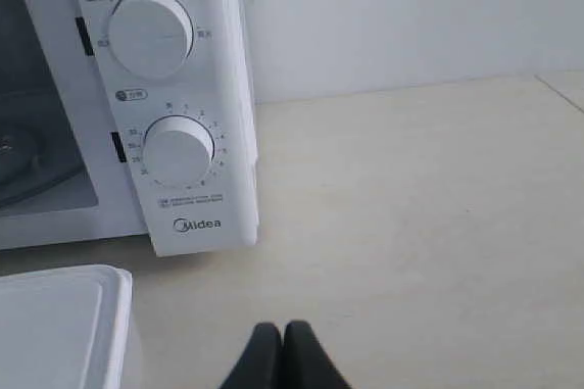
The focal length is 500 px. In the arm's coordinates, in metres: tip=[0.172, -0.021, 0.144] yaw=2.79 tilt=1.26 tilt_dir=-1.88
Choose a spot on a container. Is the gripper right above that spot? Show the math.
Container: at (31, 377)
Where the gripper would land: below the picture
Gap right in the picture ≈ -0.141 m
Gap up in the picture ≈ 0.082 m
Picture right, in the arm's axes = (cos(yaw), sin(yaw)) = (cos(2.79), sin(2.79)) = (-0.939, 0.344)
Picture up, in the arm's axes = (-sin(yaw), cos(yaw)) = (-0.344, -0.939)
Move = gap right · picture right + gap up · picture up = -0.141 · (-0.939, 0.344) + 0.082 · (-0.344, -0.939) = (0.104, -0.126) m
Target = tip + move = (0.172, -0.021) + (0.104, -0.126) = (0.276, -0.147) m
Distance to move = √(0.104² + (-0.126)²) = 0.163 m
Lined up (within 0.02 m)? 0.163 ≥ 0.02, so no
